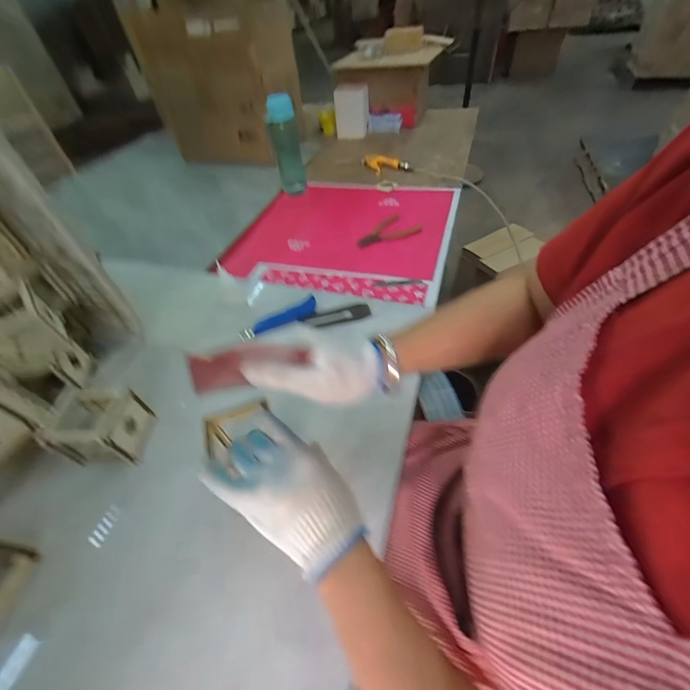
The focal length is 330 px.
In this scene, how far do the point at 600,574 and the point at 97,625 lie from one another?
1.485 feet

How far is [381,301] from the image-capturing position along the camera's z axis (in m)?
0.633

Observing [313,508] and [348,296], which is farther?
[348,296]

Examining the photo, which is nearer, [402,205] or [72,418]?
[72,418]

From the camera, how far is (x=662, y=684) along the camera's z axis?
11.3 centimetres

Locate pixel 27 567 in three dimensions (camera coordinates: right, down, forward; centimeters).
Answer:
(-36.0, 25.2, 37.6)

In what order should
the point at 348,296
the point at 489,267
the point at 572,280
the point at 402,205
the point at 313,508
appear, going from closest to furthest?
the point at 572,280
the point at 313,508
the point at 348,296
the point at 402,205
the point at 489,267

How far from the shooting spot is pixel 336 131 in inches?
49.52

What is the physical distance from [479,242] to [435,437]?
102.9 centimetres

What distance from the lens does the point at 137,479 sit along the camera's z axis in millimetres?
440

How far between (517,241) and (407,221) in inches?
25.93

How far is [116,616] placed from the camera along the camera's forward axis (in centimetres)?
34.4

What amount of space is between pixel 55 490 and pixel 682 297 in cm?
65.1

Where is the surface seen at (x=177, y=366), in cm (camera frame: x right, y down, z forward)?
(-29.8, 3.7, 59.1)

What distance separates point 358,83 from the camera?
1.152 m

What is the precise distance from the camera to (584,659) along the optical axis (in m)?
0.137

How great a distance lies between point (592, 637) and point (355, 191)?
3.364 feet

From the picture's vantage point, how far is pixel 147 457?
18.42 inches

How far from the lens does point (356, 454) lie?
0.436 m

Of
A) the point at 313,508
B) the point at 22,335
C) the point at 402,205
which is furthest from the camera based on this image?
the point at 402,205

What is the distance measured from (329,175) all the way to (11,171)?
880 millimetres

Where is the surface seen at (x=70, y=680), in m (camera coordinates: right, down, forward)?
(-0.260, 0.317, 0.314)

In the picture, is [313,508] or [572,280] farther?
[313,508]
